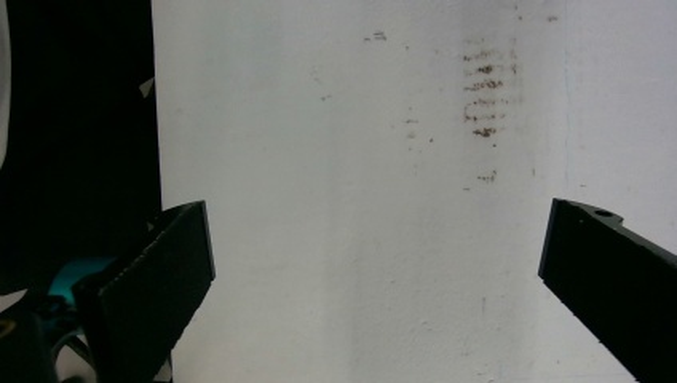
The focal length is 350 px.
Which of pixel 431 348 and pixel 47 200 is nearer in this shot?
pixel 431 348

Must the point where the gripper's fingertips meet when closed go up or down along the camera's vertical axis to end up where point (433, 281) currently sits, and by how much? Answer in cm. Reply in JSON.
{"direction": "down", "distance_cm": 6.1}

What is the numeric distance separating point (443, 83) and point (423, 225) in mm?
104

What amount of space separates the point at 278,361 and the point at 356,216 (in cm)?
12.4

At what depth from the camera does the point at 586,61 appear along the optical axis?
25.2 cm

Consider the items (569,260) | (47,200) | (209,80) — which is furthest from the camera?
(47,200)

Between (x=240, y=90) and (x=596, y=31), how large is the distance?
26.2cm

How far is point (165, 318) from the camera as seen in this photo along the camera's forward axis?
7.5cm

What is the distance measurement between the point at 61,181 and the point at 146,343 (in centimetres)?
33.8

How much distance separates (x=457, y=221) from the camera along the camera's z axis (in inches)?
10.09

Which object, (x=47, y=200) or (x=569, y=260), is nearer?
(x=569, y=260)

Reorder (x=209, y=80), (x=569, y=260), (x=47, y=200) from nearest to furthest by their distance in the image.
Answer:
(x=569, y=260), (x=209, y=80), (x=47, y=200)

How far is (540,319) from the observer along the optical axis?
0.856 ft

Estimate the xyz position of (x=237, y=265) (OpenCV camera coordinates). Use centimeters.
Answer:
(-7.4, 5.5, 25.6)

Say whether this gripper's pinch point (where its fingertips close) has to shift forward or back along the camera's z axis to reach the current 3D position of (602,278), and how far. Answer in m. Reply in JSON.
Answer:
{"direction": "back", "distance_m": 0.036}

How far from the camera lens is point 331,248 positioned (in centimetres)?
25.6

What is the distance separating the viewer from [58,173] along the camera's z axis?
31.9cm

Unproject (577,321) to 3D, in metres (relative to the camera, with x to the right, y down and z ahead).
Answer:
(0.182, 0.099, 0.262)

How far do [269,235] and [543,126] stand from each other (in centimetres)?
21.7

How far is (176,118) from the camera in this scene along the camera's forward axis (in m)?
0.25

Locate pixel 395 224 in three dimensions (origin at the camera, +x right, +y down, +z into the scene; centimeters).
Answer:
(4.2, 2.5, 25.6)

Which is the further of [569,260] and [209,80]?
[209,80]

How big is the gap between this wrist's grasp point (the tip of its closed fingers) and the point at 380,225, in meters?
0.15

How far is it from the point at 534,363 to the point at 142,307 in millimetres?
292

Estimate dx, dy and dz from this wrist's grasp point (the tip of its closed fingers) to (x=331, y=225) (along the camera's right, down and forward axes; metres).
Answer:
(-0.014, 0.019, 0.143)

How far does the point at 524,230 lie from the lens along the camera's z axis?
0.845ft

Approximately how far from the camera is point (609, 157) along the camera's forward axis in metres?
0.26
